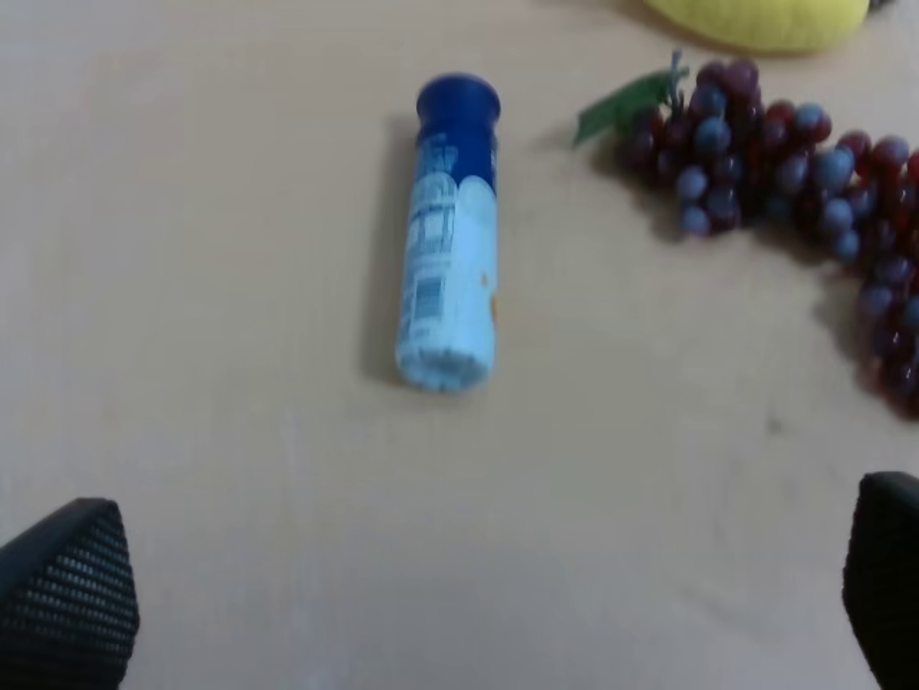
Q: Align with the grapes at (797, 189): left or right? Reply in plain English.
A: Compared with the jaws, the grapes at (797, 189) is off to the right.
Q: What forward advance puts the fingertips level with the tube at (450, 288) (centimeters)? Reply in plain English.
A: The fingertips would draw even with the tube at (450, 288) after a forward move of 30.3 cm.
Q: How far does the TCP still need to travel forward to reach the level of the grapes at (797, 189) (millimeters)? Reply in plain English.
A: To be level with the grapes at (797, 189), the gripper must still advance 352 mm.
